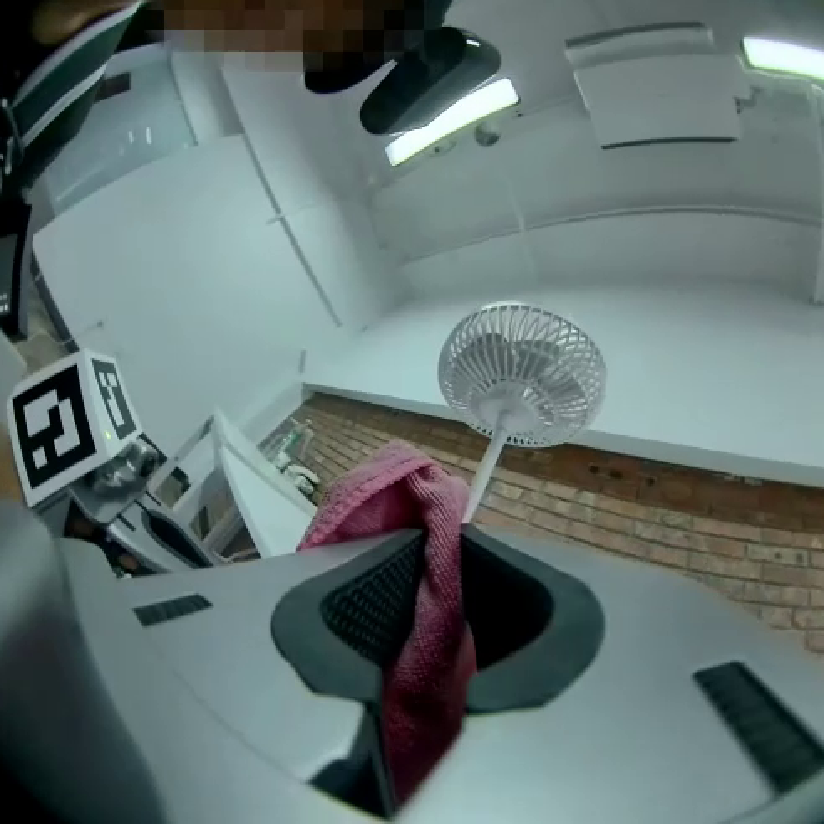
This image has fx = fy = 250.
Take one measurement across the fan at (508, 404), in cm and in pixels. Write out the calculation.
True size ≈ 11.5 cm
Opposite edges: (451, 333), (541, 445)
Size in pixels = sqrt((541 - 451)^2 + (445 - 333)^2) = 144 px
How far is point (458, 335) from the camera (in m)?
0.193
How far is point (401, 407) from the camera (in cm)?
137.7
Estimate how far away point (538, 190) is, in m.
1.672
